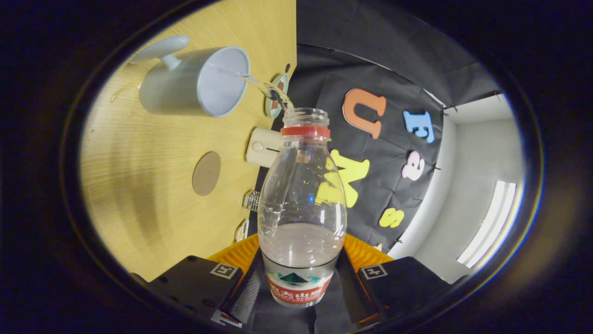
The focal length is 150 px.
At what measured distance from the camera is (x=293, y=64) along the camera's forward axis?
571 millimetres

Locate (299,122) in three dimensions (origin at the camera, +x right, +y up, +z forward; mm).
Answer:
(-1, 35, 89)

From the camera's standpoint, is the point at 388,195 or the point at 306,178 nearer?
the point at 306,178

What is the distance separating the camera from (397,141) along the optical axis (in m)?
0.88

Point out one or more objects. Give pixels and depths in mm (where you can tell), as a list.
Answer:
- small round dish (272, 108): 528 mm
- wooden table (139, 185)
- clear plastic bottle (301, 199)
- round brown coaster (207, 172): 297 mm
- thin clear stream (259, 85)
- grey cup (197, 83): 78 mm

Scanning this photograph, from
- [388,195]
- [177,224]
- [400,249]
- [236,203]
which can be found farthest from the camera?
[400,249]

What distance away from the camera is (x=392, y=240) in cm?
118.2

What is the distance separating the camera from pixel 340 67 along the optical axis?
0.68 m

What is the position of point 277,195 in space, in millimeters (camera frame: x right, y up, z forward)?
(-13, -15, 84)

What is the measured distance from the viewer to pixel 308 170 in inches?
3.37

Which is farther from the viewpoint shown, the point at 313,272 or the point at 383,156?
the point at 383,156

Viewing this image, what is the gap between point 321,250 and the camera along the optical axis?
8.0 cm

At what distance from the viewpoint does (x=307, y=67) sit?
683mm

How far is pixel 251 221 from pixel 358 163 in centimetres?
81.3

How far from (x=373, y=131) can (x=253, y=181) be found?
0.77m

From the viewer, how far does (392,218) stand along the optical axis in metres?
1.08

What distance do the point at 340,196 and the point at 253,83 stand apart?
0.41 metres

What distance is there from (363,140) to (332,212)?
879 millimetres
